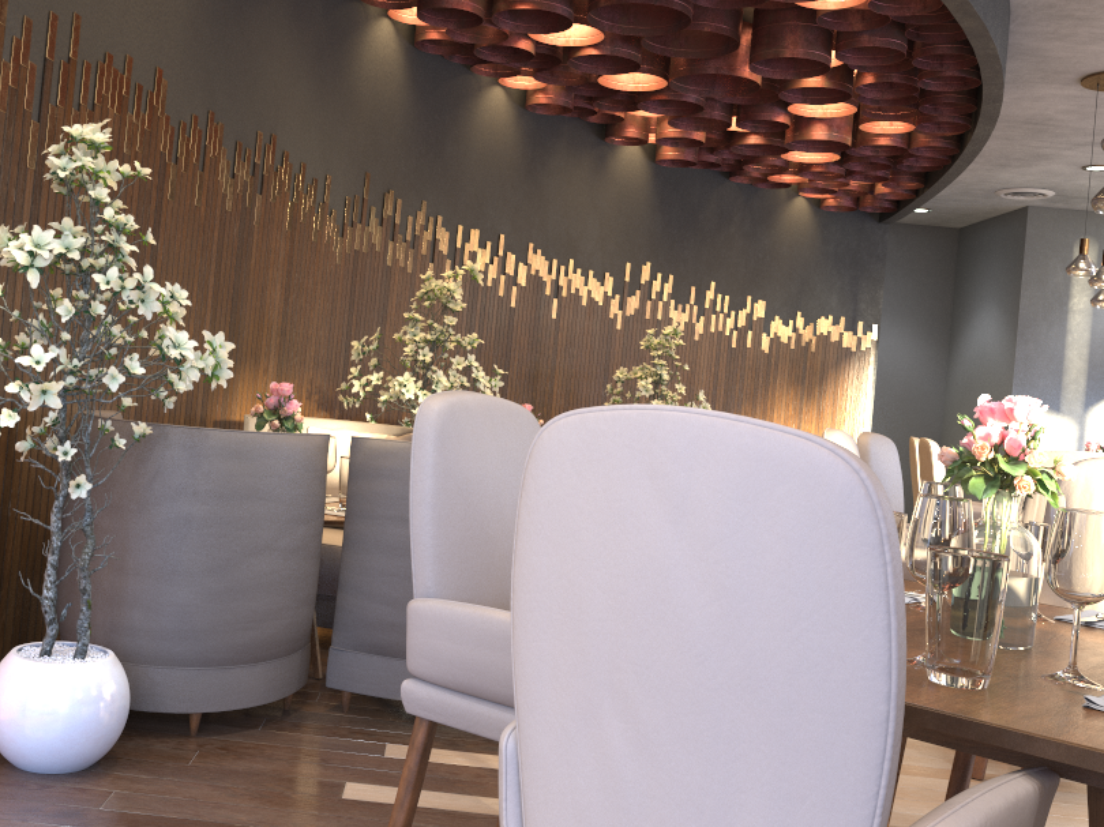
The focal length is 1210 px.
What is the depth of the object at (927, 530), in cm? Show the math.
Opposite edges: (960, 487), (925, 602)
Real size: about 17.3 cm
Size in pixels = sqrt((960 - 925)^2 + (602 - 487)^2) = 120 px
Depth = focal length * real size / size in pixels = 1210 * 17.3 / 120 = 174.4 cm
